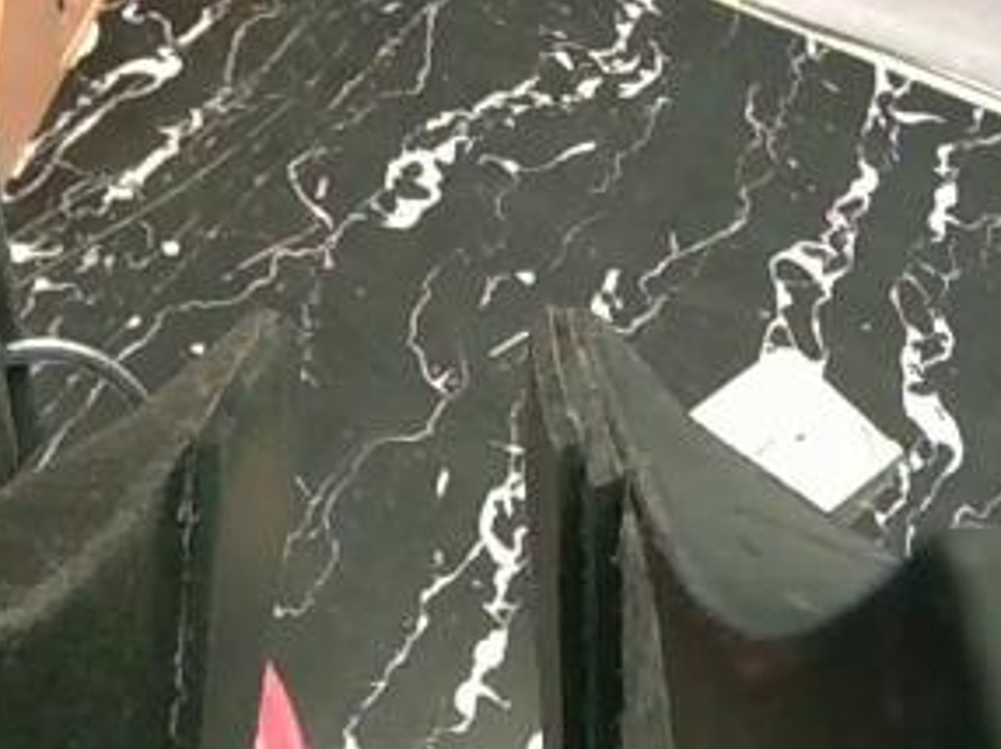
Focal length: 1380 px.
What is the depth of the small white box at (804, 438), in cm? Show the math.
Actual size ≈ 5.4 cm
Edge pixels: (739, 376), (860, 492)
Apparent size = √((860 - 739)² + (492 - 376)²) = 168 px
Depth = focal length · actual size / apparent size = 1380 · 5.4 / 168 = 44.4 cm
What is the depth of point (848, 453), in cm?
44.6
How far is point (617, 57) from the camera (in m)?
0.618
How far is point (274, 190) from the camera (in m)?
0.549
